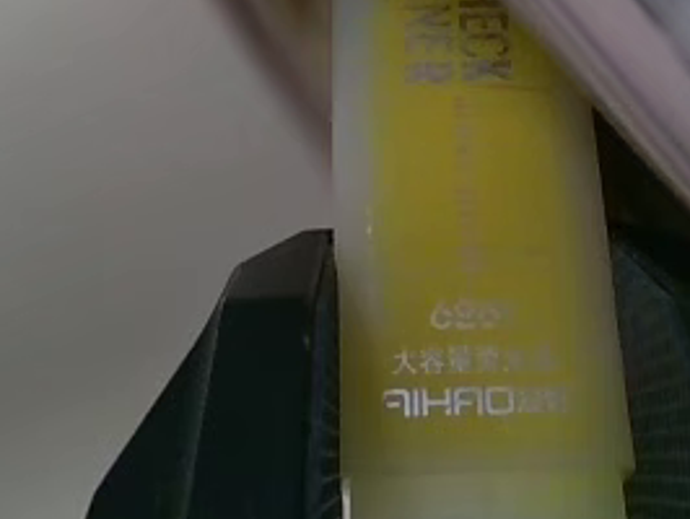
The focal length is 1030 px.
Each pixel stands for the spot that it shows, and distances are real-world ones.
[request] How far are point (x=662, y=317) and point (x=343, y=330) from each other?
[reply] ~2.5 cm
[request] Tell me the distance from the viewpoint to point (x=626, y=27).
[reply] ~8.4 cm
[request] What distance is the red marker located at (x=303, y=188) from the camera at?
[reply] no red marker in this image
